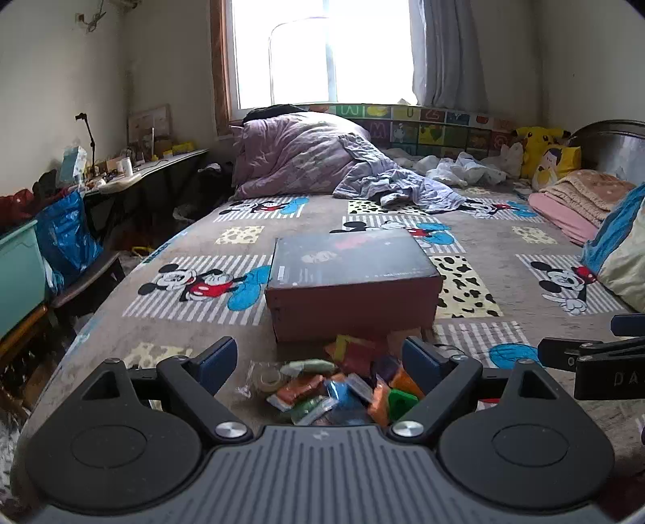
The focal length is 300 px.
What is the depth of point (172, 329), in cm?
52.9
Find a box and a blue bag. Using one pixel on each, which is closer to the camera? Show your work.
Box: pixel (368, 284), depth ≈ 44.9 cm
Blue bag: pixel (65, 242), depth ≈ 86.4 cm
Comparison: 44.9 < 86.4
Closer: box
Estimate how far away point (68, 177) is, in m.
1.095
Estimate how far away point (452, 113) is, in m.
1.548
